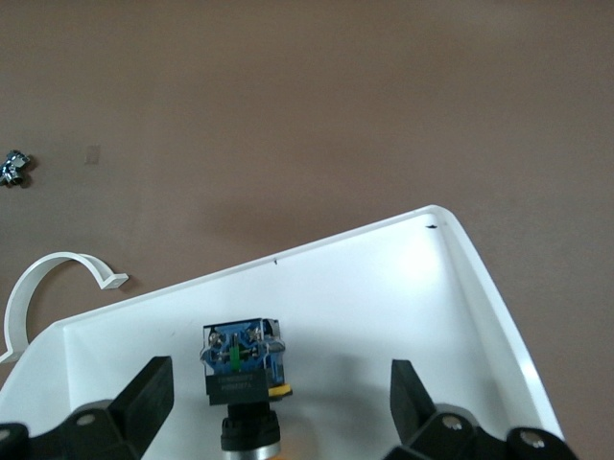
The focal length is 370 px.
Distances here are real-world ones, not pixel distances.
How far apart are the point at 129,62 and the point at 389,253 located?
1.732 feet

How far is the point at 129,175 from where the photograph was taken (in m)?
0.508

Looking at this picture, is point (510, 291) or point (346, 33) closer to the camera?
point (510, 291)

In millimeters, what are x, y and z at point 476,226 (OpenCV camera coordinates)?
(178, -5, 395)

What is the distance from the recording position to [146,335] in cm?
23.4

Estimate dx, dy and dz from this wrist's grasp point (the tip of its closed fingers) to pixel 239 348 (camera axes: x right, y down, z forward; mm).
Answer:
(-24, -2, 18)

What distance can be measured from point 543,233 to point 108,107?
0.586 m

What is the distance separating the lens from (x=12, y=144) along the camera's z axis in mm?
568

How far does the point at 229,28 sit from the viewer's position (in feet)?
1.681

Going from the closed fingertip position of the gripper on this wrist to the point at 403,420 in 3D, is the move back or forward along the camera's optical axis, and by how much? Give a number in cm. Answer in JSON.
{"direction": "back", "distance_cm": 3.6}

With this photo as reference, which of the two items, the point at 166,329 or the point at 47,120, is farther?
the point at 47,120

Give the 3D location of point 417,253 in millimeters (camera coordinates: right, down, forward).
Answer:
(58, 12, 200)

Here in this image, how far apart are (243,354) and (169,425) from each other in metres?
0.086

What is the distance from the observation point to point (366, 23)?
466 mm

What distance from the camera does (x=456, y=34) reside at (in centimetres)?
43.6

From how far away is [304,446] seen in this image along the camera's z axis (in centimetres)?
19.4

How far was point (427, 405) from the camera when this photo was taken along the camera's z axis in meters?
0.115

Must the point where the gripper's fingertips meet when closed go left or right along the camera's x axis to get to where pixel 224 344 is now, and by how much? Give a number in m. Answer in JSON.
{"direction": "left", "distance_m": 0.031}

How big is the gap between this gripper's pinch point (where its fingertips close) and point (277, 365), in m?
0.032

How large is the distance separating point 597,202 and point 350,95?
0.289 metres

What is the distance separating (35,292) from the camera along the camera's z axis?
1.685 ft

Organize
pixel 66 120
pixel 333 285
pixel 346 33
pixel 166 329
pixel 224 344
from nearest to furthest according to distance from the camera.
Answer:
pixel 224 344 → pixel 333 285 → pixel 166 329 → pixel 346 33 → pixel 66 120

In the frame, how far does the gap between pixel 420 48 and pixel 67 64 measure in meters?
0.526

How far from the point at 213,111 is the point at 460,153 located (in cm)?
31.7

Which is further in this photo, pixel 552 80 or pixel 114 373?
pixel 552 80

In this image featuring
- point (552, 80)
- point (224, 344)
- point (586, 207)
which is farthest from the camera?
point (552, 80)

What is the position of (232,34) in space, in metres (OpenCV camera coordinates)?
(-0.106, -0.272, 0.509)
